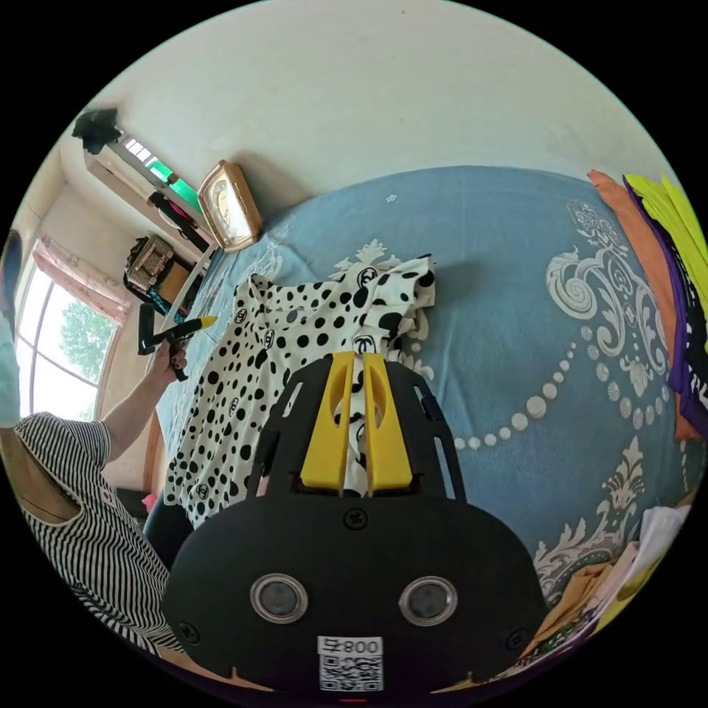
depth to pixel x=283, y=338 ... 348 millimeters.
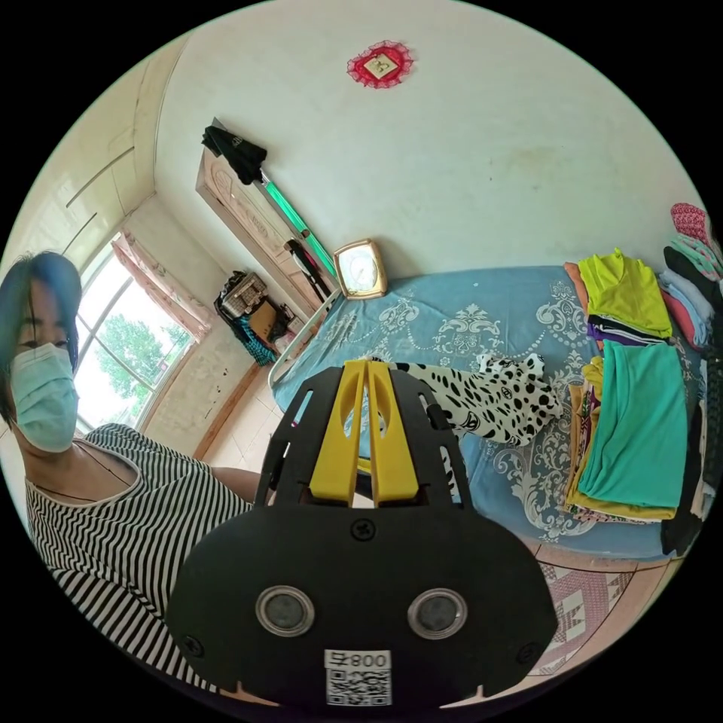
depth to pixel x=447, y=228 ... 862 millimeters.
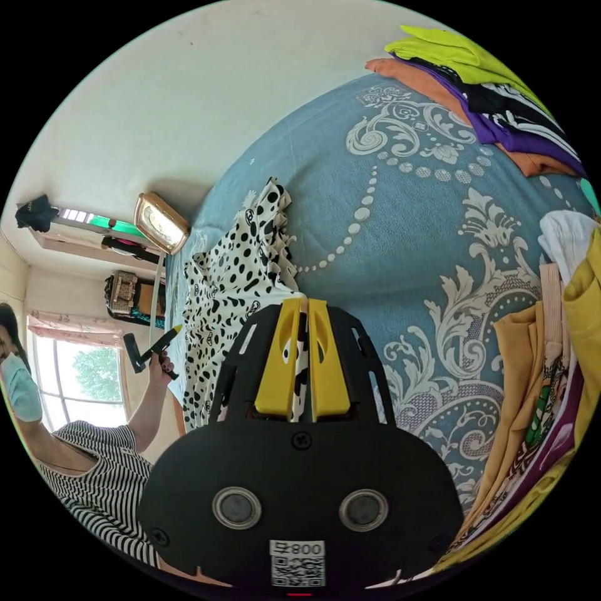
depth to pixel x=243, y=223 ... 370 millimeters.
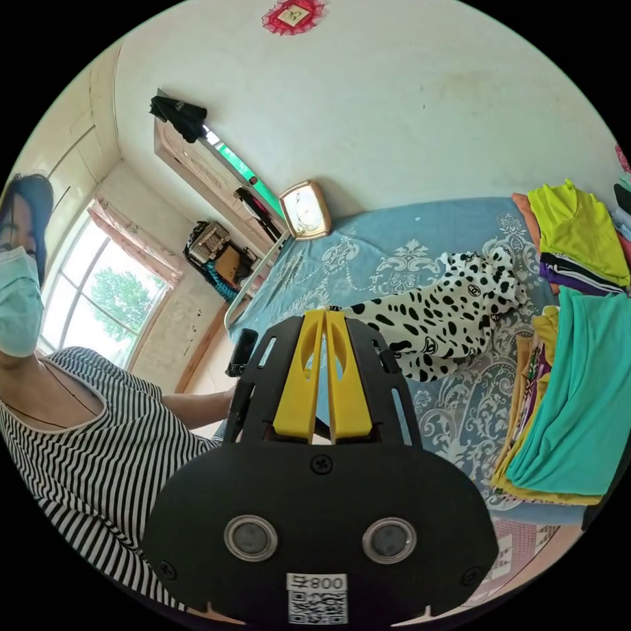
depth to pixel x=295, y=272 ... 1154 millimeters.
